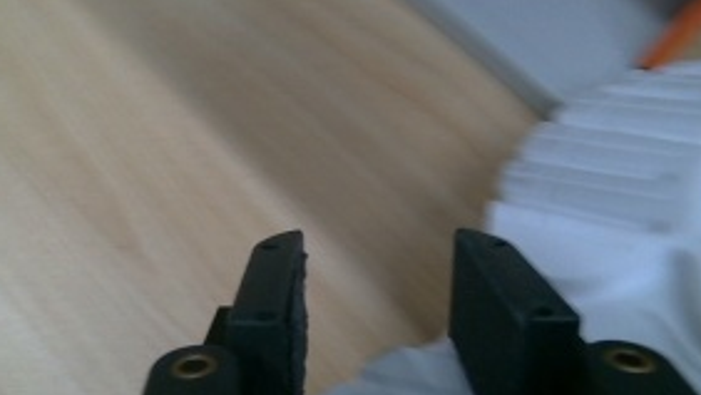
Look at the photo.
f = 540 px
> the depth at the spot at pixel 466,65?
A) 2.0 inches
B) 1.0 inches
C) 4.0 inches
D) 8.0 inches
D) 8.0 inches
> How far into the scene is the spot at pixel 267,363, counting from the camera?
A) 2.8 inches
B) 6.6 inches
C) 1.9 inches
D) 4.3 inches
A) 2.8 inches
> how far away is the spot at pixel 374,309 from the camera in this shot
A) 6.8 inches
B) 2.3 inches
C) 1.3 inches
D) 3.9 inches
A) 6.8 inches
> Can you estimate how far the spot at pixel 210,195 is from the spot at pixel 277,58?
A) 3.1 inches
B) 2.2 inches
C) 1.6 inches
B) 2.2 inches
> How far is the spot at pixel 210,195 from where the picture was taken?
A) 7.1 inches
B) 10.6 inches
A) 7.1 inches
